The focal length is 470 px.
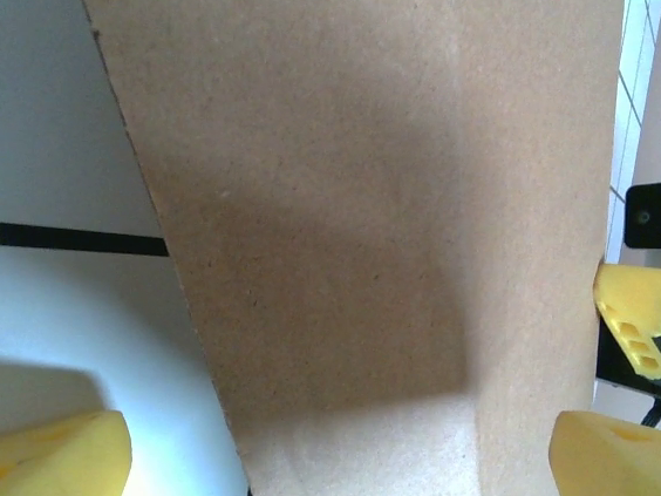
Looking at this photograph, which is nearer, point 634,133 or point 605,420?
point 605,420

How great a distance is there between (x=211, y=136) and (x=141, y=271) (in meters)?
0.045

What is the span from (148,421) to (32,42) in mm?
78

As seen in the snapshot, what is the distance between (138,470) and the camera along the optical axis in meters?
0.102

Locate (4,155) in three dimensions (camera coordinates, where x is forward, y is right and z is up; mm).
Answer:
(77, -54, 15)

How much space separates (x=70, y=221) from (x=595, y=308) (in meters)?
0.229

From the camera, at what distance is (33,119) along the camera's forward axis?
0.263 ft

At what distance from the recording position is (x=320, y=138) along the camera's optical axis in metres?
0.076

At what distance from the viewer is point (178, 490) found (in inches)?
4.36

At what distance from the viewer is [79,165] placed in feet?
0.283

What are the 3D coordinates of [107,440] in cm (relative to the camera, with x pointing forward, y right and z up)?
(8.5, -4.1, -3.6)

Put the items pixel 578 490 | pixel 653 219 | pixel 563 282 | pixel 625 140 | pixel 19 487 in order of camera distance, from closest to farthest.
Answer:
pixel 19 487 → pixel 578 490 → pixel 563 282 → pixel 653 219 → pixel 625 140

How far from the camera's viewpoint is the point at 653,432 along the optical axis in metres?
0.079

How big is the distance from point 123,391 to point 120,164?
0.047 m

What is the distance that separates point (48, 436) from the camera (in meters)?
0.077

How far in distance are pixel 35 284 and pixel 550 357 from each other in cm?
16.4

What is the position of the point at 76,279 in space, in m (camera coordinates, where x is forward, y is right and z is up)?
(0.088, -0.049, -0.006)

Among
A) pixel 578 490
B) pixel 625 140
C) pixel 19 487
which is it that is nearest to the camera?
pixel 19 487

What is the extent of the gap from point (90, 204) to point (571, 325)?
182mm

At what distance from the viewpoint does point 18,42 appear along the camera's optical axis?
7.7 centimetres

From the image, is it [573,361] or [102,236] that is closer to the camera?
[102,236]

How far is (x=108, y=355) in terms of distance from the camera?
94 millimetres

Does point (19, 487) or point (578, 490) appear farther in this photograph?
point (578, 490)
